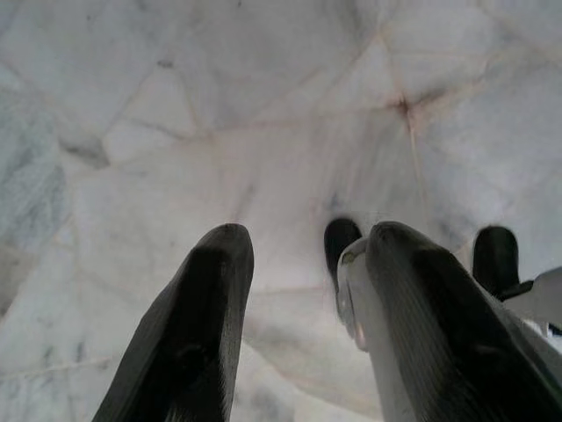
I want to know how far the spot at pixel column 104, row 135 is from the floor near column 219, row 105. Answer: about 24.2 centimeters
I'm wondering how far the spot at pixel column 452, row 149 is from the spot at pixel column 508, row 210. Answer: about 14.6 centimeters
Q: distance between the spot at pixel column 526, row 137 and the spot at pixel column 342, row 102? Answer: about 32.8 centimeters
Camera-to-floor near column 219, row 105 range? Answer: about 68.5 centimeters
